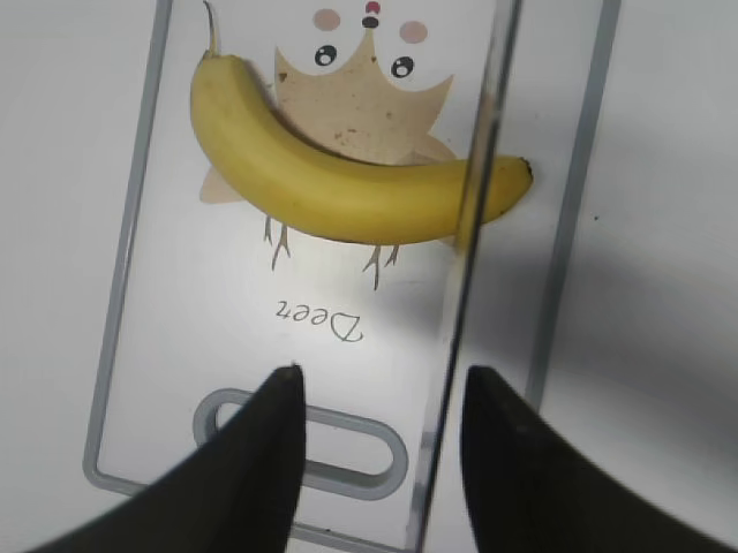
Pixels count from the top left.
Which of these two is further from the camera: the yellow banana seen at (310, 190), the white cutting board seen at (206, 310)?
The white cutting board.
